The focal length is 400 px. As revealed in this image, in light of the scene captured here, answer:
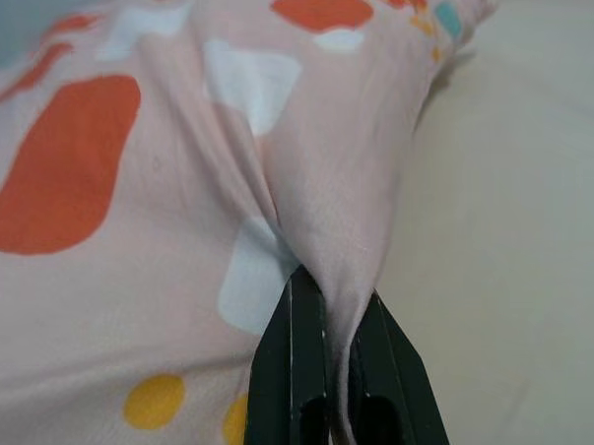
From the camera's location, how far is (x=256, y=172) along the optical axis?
0.355ft

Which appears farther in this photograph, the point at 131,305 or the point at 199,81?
the point at 199,81

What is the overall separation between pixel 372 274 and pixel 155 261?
56 mm

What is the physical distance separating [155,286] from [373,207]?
0.193 ft

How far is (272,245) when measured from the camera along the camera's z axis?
10.5 centimetres

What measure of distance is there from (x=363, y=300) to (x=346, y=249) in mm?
14

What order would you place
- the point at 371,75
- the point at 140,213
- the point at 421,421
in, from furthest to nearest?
the point at 371,75, the point at 140,213, the point at 421,421

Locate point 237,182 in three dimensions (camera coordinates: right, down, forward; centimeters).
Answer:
(-1.6, -1.1, 11.0)

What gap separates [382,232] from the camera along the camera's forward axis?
10.2 cm

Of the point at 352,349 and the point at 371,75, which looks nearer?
the point at 352,349

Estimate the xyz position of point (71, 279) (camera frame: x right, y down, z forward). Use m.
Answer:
(-0.055, 0.014, 0.097)

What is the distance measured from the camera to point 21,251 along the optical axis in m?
0.101

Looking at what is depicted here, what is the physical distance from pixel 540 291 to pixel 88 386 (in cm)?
21.6

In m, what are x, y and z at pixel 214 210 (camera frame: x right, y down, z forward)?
(-0.023, -0.003, 0.112)

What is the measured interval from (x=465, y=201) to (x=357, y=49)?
0.544ft

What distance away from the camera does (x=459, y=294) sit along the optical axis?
0.218 meters

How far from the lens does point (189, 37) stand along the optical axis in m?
0.138

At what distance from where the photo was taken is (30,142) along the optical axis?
0.124 meters

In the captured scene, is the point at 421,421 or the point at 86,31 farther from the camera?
the point at 86,31

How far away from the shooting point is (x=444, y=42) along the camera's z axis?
0.785ft

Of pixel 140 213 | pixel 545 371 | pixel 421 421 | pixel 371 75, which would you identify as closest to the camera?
pixel 421 421

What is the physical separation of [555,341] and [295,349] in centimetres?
17.6

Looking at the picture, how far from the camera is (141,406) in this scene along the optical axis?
8.5 centimetres
